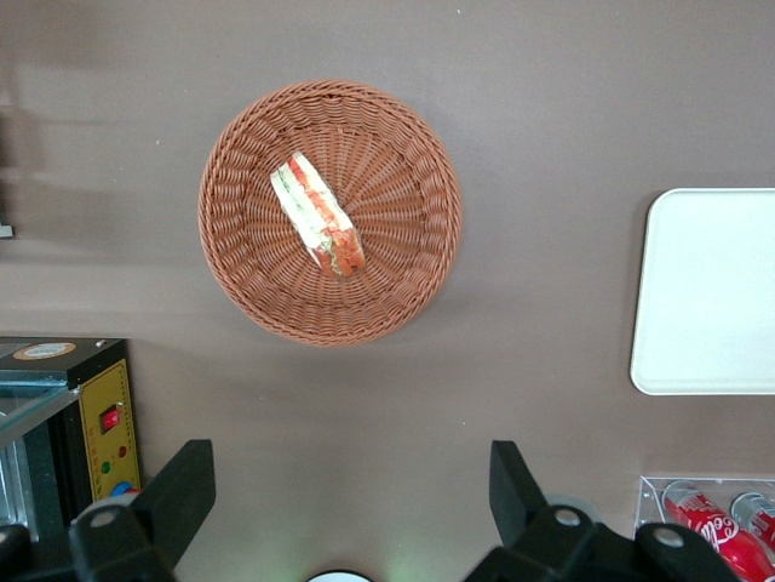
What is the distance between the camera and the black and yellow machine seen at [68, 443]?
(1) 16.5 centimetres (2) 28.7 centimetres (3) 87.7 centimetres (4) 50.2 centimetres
4
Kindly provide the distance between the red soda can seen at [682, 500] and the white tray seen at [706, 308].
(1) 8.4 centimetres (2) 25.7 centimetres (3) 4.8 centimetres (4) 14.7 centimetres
2
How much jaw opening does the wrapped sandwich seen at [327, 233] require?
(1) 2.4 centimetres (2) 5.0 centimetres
2
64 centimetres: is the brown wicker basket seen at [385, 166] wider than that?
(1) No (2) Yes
1
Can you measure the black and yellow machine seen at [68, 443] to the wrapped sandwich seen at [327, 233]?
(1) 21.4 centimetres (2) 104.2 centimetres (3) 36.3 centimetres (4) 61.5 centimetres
3
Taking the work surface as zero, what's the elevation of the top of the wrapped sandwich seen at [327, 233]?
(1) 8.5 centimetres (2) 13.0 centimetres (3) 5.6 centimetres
2
